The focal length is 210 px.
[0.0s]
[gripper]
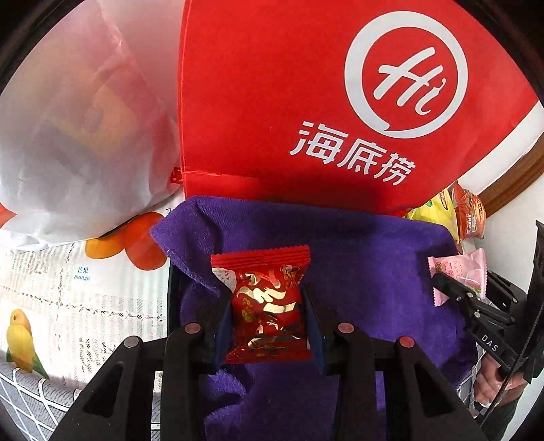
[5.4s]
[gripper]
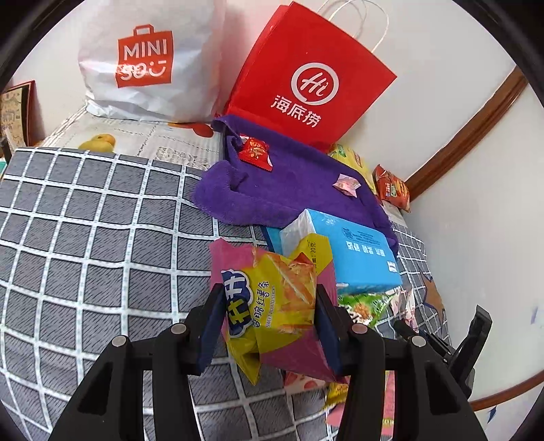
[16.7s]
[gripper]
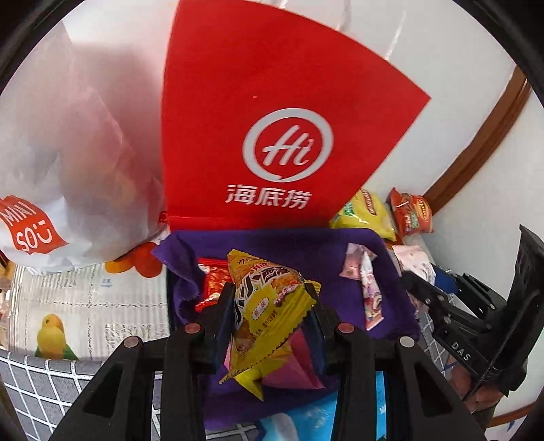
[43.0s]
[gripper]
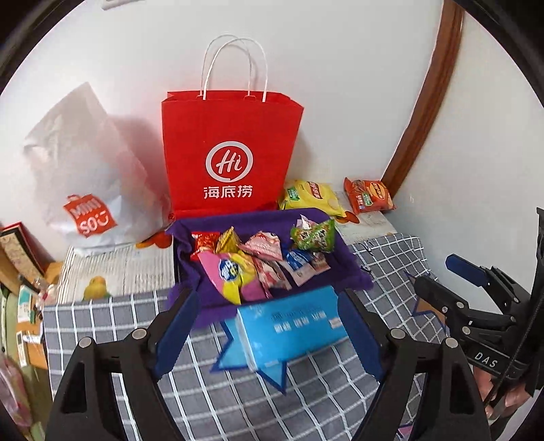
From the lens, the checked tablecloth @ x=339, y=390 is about 0.244 m away.
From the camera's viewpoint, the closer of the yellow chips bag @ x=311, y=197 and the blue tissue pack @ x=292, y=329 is the blue tissue pack.
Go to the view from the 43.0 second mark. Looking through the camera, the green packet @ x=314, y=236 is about 0.368 m away.
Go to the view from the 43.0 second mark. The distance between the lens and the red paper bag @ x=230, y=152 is 0.335 m.
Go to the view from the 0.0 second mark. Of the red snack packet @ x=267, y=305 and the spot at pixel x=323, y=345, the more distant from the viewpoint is the red snack packet @ x=267, y=305.
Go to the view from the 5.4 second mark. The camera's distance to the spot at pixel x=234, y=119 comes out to 0.312 m.
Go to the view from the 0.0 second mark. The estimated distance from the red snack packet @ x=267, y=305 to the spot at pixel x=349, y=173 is 0.103 m.
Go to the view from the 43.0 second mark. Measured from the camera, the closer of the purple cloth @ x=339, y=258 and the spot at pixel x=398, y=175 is the purple cloth @ x=339, y=258.
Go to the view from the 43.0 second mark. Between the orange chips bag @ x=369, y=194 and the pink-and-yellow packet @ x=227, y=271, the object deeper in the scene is the orange chips bag.
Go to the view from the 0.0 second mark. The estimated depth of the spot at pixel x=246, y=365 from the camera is 0.119 m.
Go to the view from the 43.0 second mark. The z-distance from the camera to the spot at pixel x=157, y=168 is 0.393 m.
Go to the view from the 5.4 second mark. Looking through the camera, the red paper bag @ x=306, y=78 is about 0.273 m away.
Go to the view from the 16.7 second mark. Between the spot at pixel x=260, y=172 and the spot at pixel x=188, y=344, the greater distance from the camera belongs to the spot at pixel x=260, y=172.
